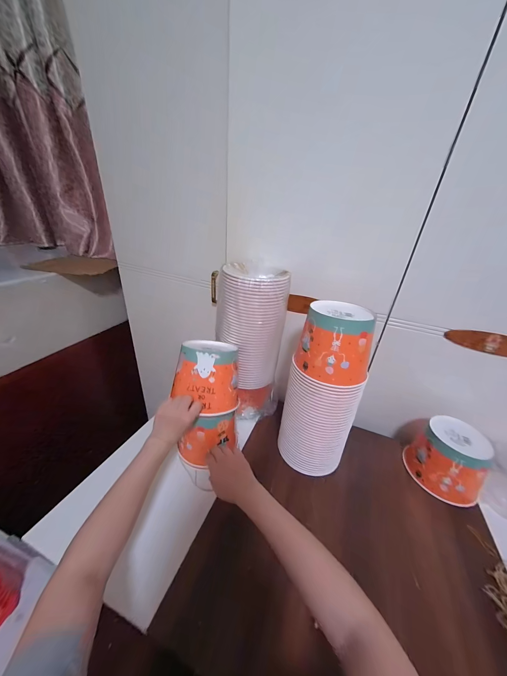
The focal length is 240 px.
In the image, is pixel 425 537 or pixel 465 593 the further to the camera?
pixel 425 537

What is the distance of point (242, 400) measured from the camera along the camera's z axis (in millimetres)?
691

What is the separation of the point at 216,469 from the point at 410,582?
39.9cm

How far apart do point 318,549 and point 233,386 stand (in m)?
0.311

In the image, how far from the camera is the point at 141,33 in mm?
734

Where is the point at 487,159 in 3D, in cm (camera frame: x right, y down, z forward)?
(55.9, -42.6, 57.6)

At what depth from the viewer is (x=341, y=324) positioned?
441 mm

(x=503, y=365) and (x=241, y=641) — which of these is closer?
(x=241, y=641)

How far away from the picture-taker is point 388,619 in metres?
0.397

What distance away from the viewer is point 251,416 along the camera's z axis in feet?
2.398

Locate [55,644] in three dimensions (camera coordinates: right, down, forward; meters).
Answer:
(-0.187, 0.290, 0.228)

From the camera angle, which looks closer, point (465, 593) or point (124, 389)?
point (465, 593)

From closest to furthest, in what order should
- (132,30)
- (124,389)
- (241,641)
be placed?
(241,641)
(132,30)
(124,389)

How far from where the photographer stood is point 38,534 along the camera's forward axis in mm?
436

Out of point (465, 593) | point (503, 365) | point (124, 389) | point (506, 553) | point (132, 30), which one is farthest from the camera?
point (124, 389)

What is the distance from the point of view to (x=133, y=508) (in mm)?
385

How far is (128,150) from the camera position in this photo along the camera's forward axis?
83.8 cm

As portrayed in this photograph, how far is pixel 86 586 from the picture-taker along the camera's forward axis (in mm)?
291

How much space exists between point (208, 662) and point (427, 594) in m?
0.374

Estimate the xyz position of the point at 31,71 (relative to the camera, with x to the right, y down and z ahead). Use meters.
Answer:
(-0.816, -0.982, 0.888)

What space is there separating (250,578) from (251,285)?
21.57 inches

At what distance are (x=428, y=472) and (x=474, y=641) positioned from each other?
0.267 meters

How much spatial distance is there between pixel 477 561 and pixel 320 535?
30.4 cm
